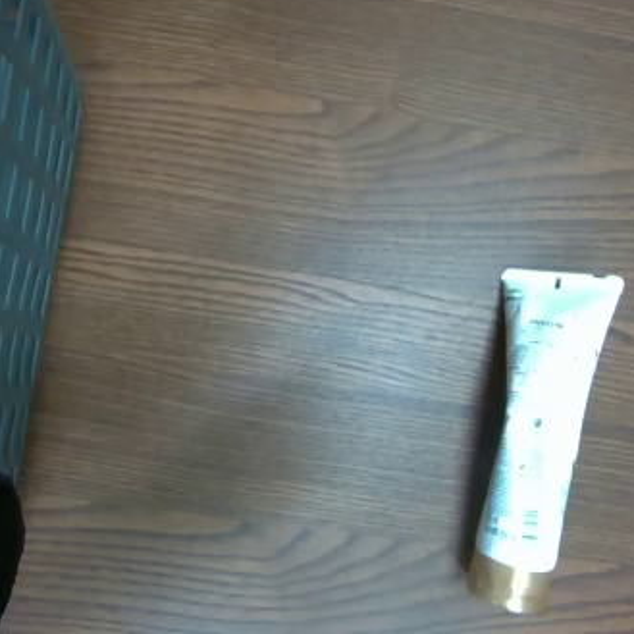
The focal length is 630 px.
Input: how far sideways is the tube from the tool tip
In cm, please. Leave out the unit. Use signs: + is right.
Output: 13.9
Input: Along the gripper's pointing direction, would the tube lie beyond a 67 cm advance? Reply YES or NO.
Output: NO
